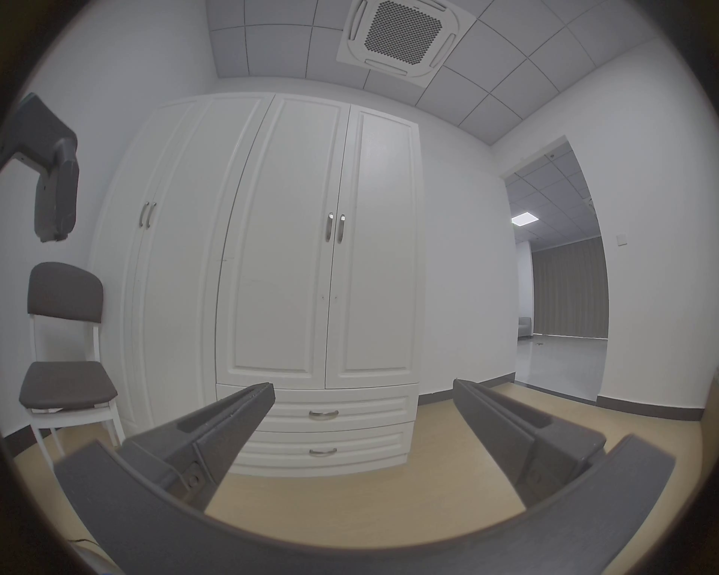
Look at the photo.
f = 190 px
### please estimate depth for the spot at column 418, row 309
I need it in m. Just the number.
0.783

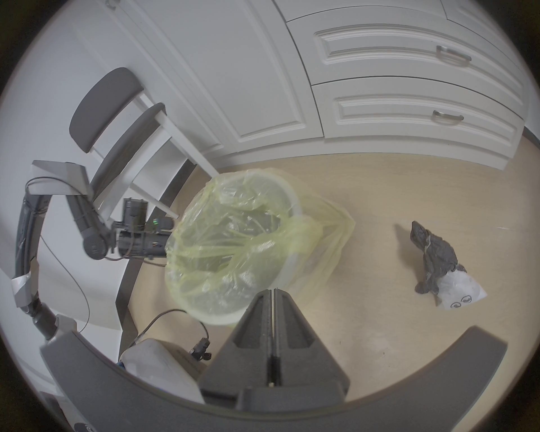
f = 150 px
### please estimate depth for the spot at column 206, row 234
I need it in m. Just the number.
0.244

